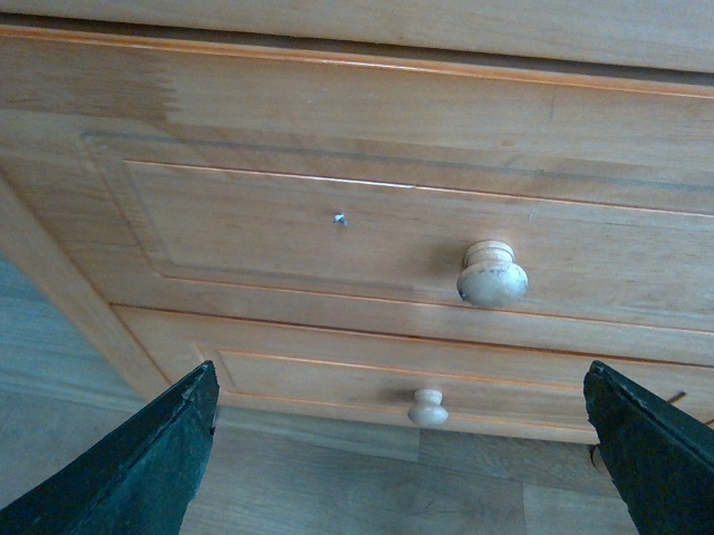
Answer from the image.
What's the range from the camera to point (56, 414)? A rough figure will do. Depth: 18 inches.
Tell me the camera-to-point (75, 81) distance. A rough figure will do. Approximately 5 inches.
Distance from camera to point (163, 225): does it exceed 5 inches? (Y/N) Y
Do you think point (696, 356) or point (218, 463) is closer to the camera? Point (696, 356) is nearer.
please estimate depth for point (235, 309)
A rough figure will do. Approximately 9 inches.
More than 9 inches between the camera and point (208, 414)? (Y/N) N
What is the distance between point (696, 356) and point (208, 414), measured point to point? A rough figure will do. Approximately 9 inches.
